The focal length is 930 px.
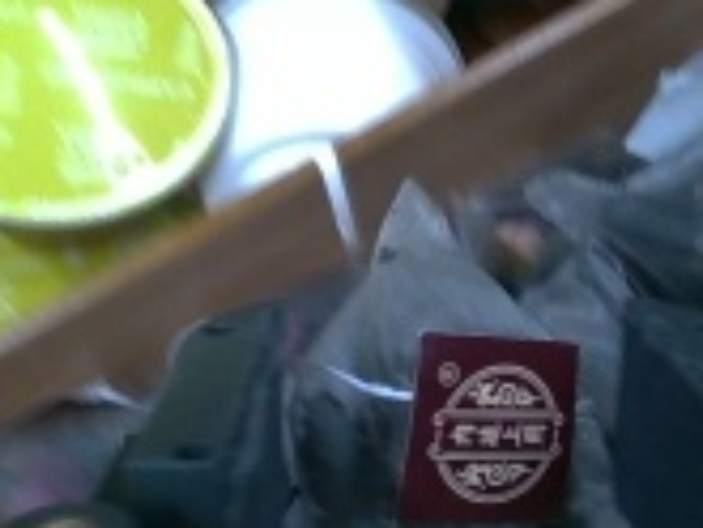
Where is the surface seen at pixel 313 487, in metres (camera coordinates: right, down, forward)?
(-0.004, 0.024, 0.097)

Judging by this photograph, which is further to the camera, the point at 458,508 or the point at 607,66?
the point at 607,66

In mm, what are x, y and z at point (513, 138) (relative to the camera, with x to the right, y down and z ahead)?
(23, -18, 134)

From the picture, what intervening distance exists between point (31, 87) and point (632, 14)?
8.6 cm

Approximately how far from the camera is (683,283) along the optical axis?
11.7 centimetres

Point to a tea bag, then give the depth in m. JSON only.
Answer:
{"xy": [453, 500], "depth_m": 0.098}

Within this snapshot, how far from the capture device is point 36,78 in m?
0.138

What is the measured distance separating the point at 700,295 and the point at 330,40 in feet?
0.227

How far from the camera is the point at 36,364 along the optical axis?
4.73 inches

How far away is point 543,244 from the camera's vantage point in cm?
12.5

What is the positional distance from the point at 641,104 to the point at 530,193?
0.025 metres

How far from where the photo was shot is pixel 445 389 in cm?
9.9

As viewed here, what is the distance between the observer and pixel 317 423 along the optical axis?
0.315 feet

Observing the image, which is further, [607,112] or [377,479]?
[607,112]

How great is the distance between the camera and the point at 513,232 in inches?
5.09

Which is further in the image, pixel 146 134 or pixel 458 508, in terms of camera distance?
pixel 146 134

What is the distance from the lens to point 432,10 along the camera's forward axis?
158mm

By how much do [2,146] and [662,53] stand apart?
9.6cm
